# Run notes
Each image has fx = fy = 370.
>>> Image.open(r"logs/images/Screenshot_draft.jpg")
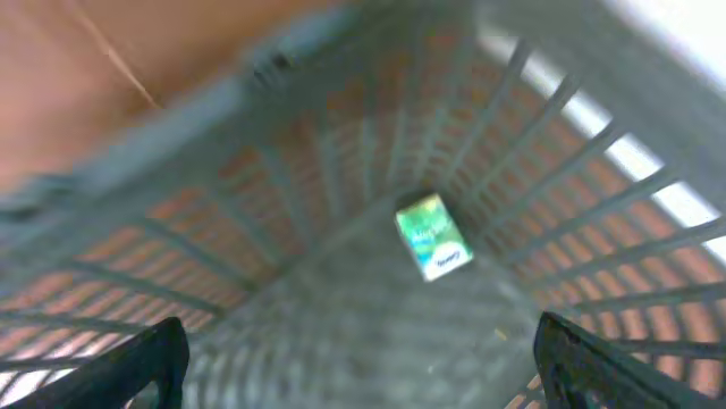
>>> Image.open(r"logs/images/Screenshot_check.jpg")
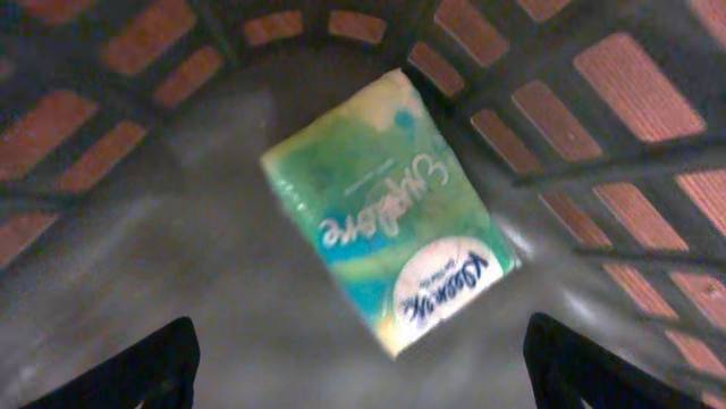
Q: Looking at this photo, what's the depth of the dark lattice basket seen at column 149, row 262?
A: around 0.126 metres
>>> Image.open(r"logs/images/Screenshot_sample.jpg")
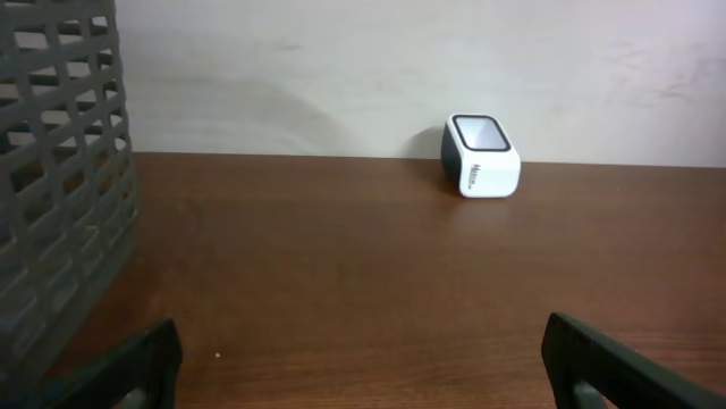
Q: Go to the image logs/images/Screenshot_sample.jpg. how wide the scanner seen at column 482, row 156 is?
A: around 0.114 metres
